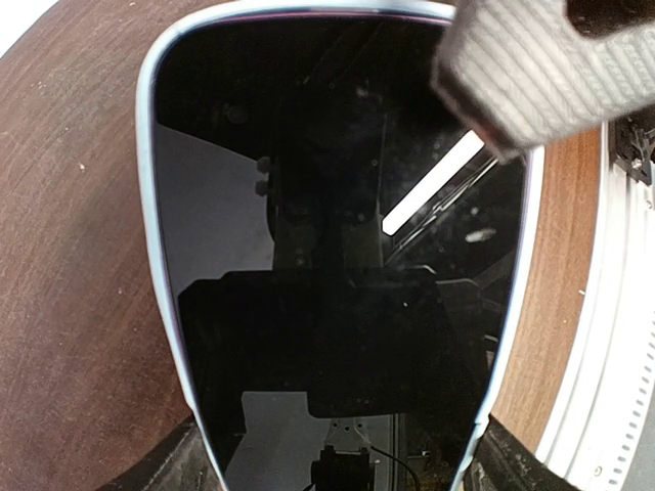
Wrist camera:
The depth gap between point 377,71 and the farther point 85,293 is 143 millimetres.
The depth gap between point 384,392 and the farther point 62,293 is 118 millimetres.
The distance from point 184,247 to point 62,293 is 215 millimetres.
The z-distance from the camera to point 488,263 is 63 millimetres.
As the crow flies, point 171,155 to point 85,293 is 207 millimetres.
